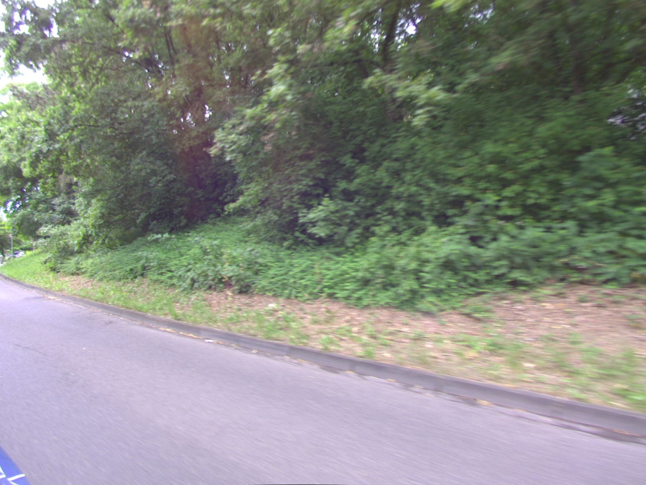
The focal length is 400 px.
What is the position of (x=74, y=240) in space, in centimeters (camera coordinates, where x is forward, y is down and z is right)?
(1694, -7, -1077)

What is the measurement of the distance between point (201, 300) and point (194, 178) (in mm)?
9239

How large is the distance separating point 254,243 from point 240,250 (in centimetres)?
43

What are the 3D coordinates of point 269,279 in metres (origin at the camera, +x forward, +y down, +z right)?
(7.81, 0.69, -1.04)

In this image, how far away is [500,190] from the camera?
6110mm

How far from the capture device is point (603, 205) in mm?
5562

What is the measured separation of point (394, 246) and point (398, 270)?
454 mm

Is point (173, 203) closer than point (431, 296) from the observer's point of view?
No

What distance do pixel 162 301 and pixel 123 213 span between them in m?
7.64

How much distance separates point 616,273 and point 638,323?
2.97ft

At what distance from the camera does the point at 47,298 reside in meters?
11.7

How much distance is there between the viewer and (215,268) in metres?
8.67

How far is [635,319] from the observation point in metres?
4.50

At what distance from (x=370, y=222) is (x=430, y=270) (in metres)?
1.83

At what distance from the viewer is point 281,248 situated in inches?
331

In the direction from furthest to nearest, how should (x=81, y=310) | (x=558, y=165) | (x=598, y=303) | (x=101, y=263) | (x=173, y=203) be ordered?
(x=173, y=203) > (x=101, y=263) > (x=81, y=310) > (x=558, y=165) > (x=598, y=303)

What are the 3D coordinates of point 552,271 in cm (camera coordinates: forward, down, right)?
(564, 39, 311)

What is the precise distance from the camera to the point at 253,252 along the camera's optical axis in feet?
27.2

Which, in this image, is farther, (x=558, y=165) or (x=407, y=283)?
(x=558, y=165)

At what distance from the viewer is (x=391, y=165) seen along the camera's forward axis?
27.4 ft

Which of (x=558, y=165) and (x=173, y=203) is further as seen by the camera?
(x=173, y=203)

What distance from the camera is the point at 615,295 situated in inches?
195

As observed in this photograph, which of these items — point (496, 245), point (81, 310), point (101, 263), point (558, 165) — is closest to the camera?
point (496, 245)
